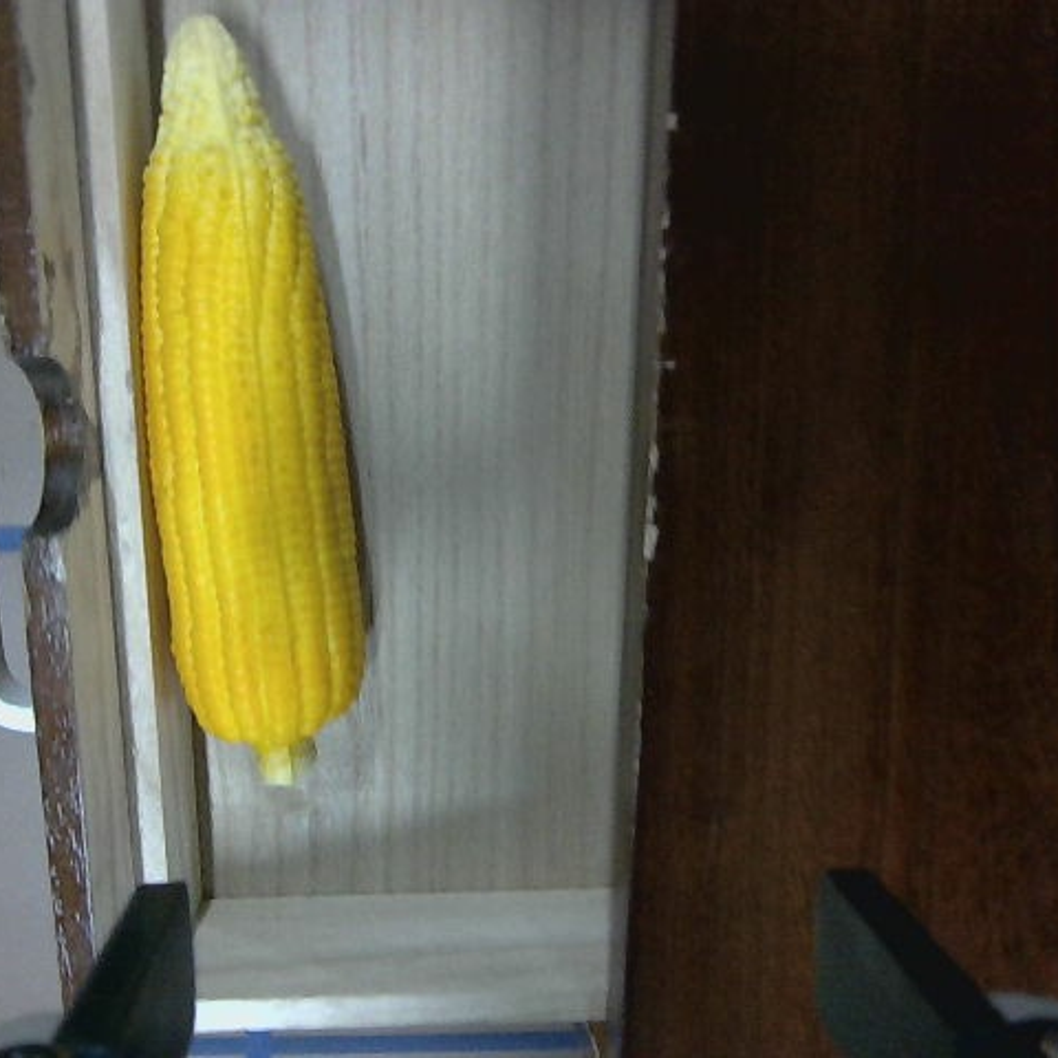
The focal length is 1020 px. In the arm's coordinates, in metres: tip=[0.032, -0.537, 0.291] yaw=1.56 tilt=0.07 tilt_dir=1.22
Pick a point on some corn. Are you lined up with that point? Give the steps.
Corn: pixel (250, 479)
Going straight down, the gripper lands at: (405, 574)
Gap right in the picture ≈ -0.044 m
Gap up in the picture ≈ 0.061 m
Picture right, in the arm's axes = (cos(yaw), sin(yaw)) = (cos(1.56), sin(1.56)) = (0.011, 1.000)
Picture up, in the arm's axes = (-sin(yaw), cos(yaw)) = (-1.000, 0.011)
Move = gap right · picture right + gap up · picture up = -0.044 · (0.011, 1.000) + 0.061 · (-1.000, 0.011) = (-0.061, -0.043) m
New position = tip + move = (0.032, -0.537) + (-0.061, -0.043) = (-0.029, -0.580) m
Distance to move = √((-0.061)² + (-0.043)²) = 0.075 m
Lined up (within 0.02 m)? 0.075 ≥ 0.02, so no
